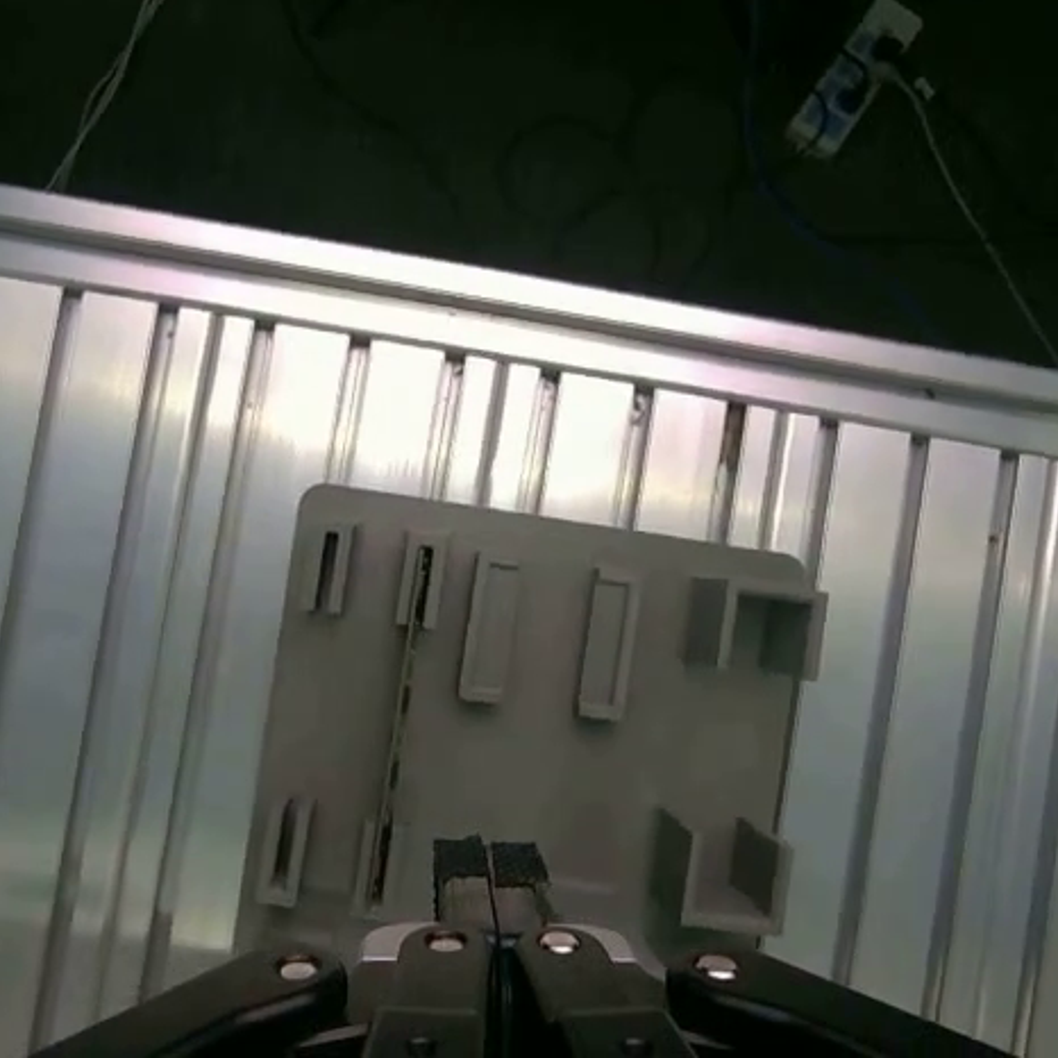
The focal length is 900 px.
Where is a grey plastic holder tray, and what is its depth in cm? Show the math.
Location: (605, 677)
Edge pixels: (271, 712), (781, 784)
Apparent size = √((781 − 271)² + (784 − 712)²) = 515 px
Physical size ≈ 20.7 cm
Distance = focal length × physical size ÷ apparent size = 900 × 20.7 ÷ 515 = 36.2 cm
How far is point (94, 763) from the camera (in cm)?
36.0
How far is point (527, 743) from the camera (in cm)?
35.8
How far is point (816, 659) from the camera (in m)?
0.327
